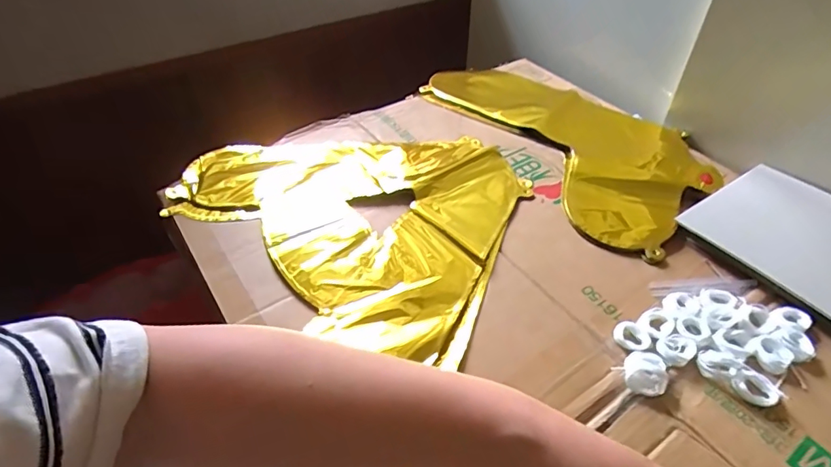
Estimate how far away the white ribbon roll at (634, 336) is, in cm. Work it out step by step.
Opposite edges: (612, 337), (650, 337)
Real size ≈ 3.2 cm
Size in pixels = 650 − 612 = 38 px
Focal length ≈ 500 px
Depth = focal length × real size ÷ size in pixels = 500 × 3.2 ÷ 38 = 42.1 cm
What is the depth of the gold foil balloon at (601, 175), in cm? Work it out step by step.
Opposite edges: (433, 74), (661, 260)
Real size ≈ 37.5 cm
Size in pixels = √((661 − 433)² + (260 − 74)²) = 294 px
Depth = focal length × real size ÷ size in pixels = 500 × 37.5 ÷ 294 = 63.8 cm
